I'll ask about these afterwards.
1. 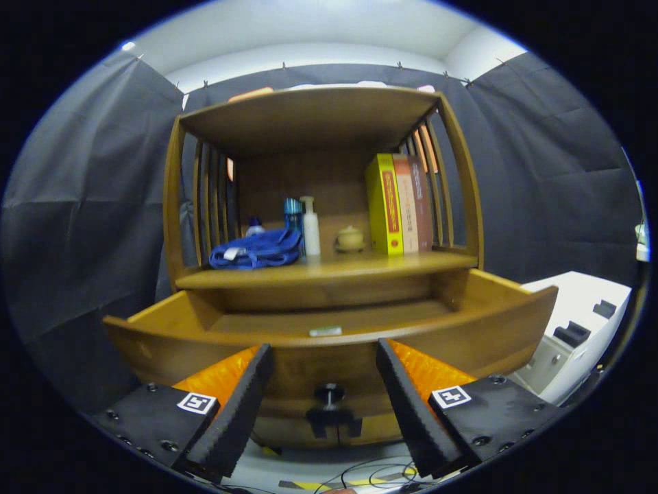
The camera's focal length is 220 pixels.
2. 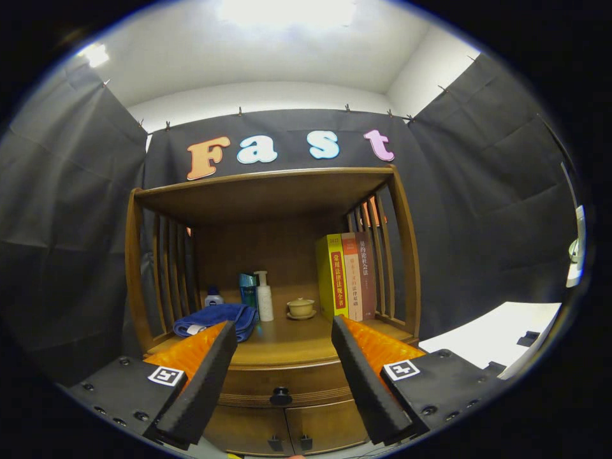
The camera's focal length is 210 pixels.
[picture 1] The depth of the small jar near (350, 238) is 62 centimetres.
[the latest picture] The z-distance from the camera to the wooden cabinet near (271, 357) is 33 centimetres.
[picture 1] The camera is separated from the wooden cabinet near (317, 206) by 70 centimetres.
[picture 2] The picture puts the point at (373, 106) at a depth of 169 centimetres.
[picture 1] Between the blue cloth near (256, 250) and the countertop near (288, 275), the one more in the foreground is the countertop.
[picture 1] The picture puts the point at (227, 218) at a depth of 61 centimetres.
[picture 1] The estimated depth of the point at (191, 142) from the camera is 91 centimetres.
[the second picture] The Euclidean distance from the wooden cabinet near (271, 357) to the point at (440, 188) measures 150 centimetres.
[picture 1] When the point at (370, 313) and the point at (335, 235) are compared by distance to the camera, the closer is the point at (370, 313).
